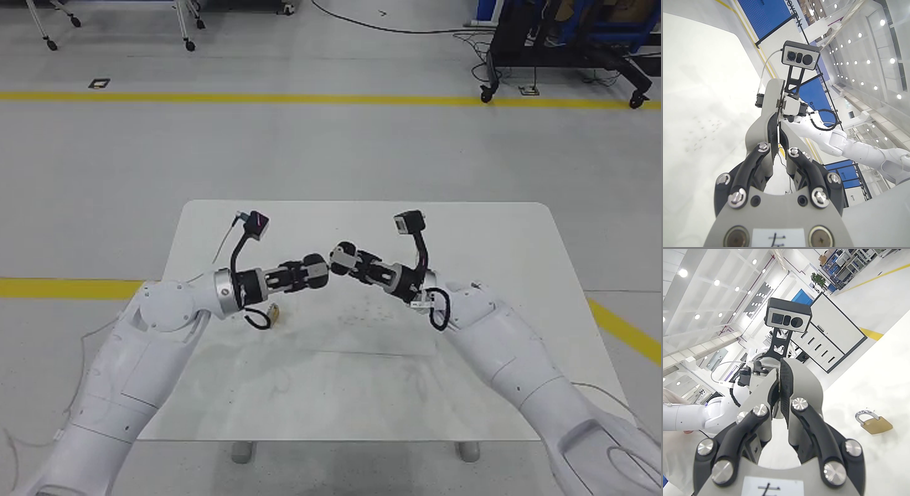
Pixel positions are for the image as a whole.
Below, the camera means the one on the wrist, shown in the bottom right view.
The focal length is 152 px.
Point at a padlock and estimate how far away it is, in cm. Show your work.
Pixel: (873, 424)
Endpoints: (859, 411), (884, 431)
Apparent span = sqrt((884 - 859)^2 + (431 - 411)^2) = 32 px
Physical span: about 5.5 cm
Depth = focal length * physical span / apparent span = 152 * 5.5 / 32 = 26.1 cm
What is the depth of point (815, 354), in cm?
221.5
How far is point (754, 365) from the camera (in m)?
0.219
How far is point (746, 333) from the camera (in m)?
5.608
